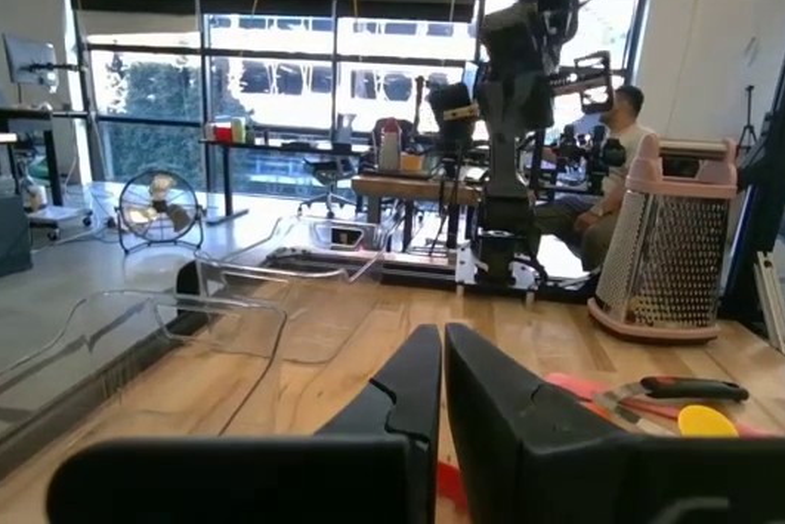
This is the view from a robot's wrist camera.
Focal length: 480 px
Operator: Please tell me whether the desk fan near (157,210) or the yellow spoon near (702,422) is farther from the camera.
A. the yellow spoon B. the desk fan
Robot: B. the desk fan
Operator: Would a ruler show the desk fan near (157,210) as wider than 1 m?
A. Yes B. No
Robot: B. No
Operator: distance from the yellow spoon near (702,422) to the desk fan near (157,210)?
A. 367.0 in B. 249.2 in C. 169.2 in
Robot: C. 169.2 in
